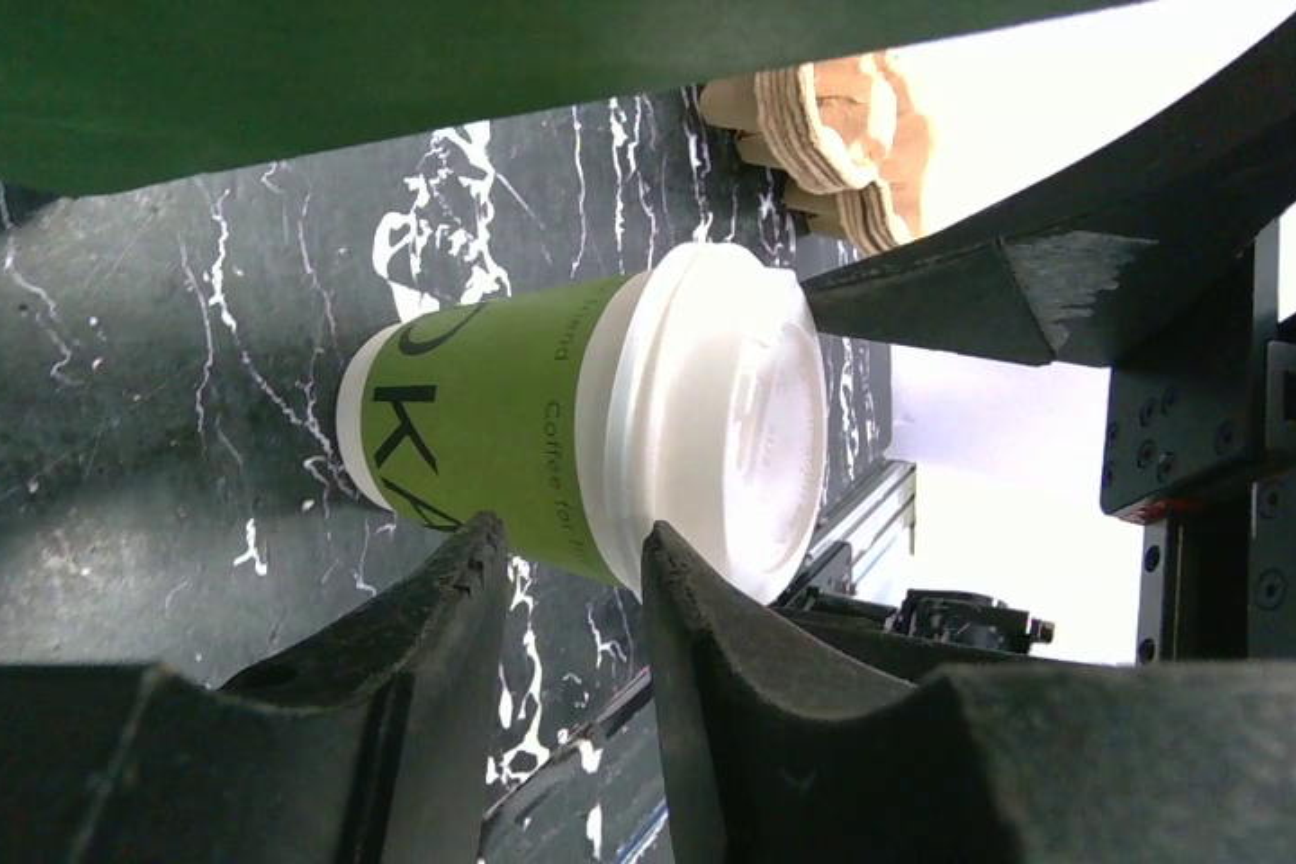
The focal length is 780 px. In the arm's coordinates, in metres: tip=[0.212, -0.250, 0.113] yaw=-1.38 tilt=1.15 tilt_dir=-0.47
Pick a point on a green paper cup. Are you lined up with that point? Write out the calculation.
Green paper cup: at (600, 405)
Going straight down, the gripper lands at: (268, 488)
Gap right in the picture ≈ 0.007 m
Gap up in the picture ≈ 0.024 m
Picture right, in the arm's axes = (cos(yaw), sin(yaw)) = (cos(-1.38), sin(-1.38)) = (0.190, -0.982)
Picture up, in the arm's axes = (-sin(yaw), cos(yaw)) = (0.982, 0.190)
Move = gap right × picture right + gap up × picture up = 0.007 × (0.190, -0.982) + 0.024 × (0.982, 0.190) = (0.025, -0.002) m
New position = tip + move = (0.212, -0.250) + (0.025, -0.002) = (0.237, -0.252) m
Distance to move = √(0.025² + (-0.002)²) = 0.025 m
Lined up (within 0.02 m)? 0.025 ≥ 0.02, so no
